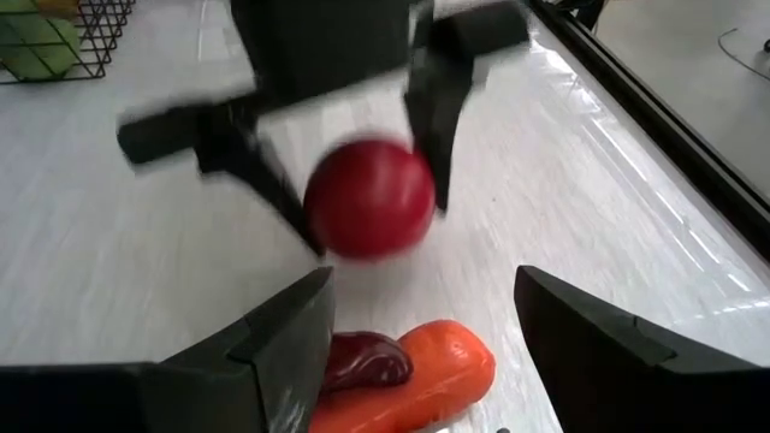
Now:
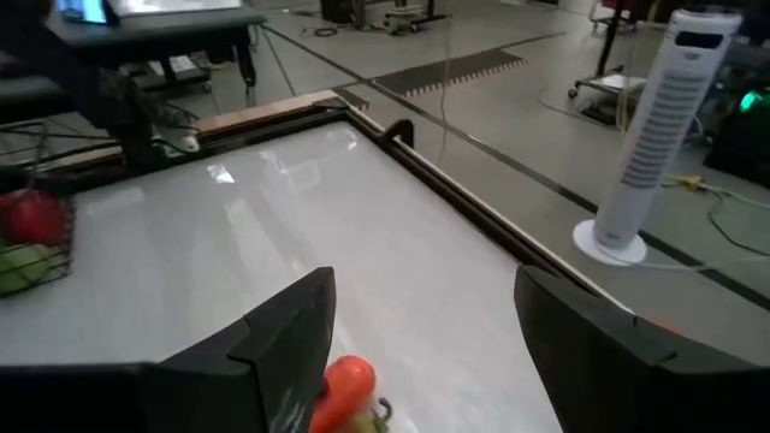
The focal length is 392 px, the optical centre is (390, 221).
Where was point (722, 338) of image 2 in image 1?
out of view
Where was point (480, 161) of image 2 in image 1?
hidden
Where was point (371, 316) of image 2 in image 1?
[489, 258]
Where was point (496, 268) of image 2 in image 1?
[713, 245]
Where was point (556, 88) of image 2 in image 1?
[747, 33]
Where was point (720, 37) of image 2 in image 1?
out of view
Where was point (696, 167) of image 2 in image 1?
out of view
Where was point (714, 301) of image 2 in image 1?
out of view
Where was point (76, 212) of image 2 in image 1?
[136, 7]
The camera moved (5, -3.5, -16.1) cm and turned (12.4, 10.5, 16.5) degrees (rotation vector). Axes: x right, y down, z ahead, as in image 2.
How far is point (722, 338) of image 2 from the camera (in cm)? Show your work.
Same point in image 1: out of view, so can't triangulate
Estimated depth ≈ 135.1 cm
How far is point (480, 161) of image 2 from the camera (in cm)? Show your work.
Same point in image 1: hidden, so can't triangulate
Estimated depth ≈ 235.4 cm
